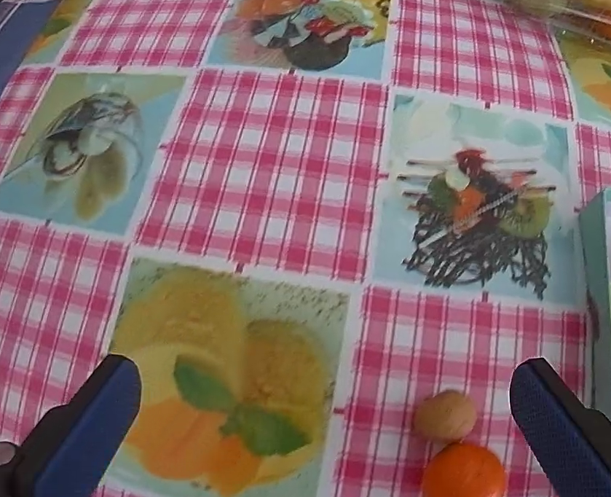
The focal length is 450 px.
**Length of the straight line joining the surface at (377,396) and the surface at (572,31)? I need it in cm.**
31.0 cm

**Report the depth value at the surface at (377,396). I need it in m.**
0.194 m

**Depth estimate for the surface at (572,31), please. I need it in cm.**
27.9 cm

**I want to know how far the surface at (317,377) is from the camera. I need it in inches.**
7.8 in

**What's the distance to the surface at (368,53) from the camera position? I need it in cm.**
26.4 cm

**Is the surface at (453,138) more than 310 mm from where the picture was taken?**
nope

